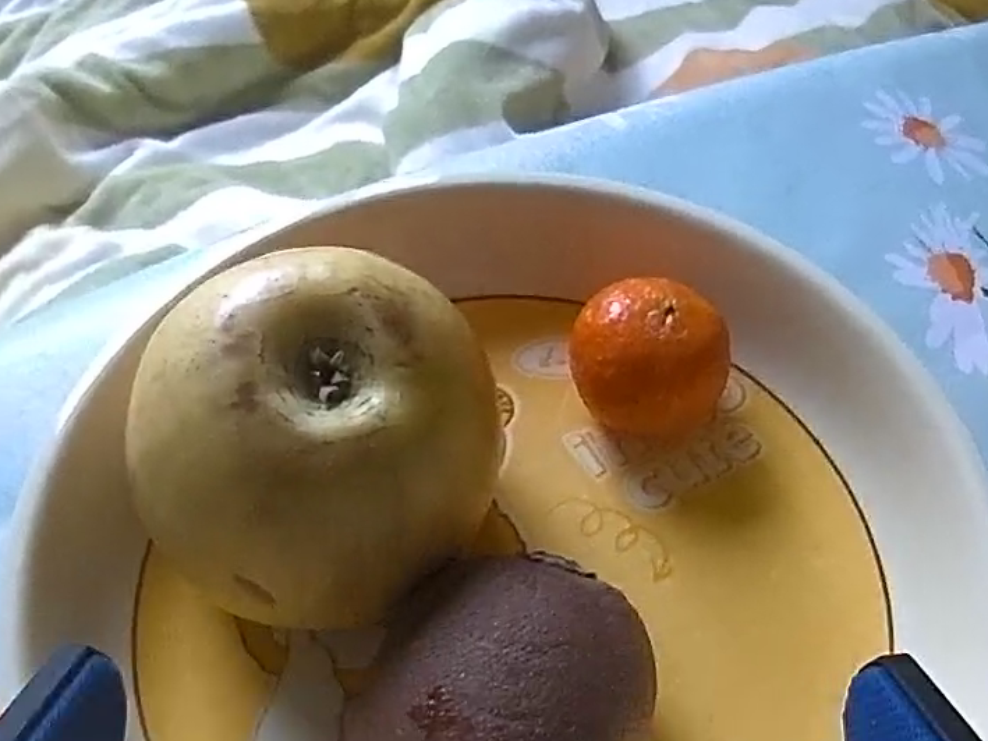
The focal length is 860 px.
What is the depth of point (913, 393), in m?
0.173
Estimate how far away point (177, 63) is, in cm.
54.3
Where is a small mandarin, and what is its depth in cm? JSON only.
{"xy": [648, 354], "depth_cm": 17.6}
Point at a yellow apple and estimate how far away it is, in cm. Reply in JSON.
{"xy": [310, 433], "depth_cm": 13.1}
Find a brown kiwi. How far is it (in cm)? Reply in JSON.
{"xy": [495, 731], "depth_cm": 12.5}
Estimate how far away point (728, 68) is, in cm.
55.5
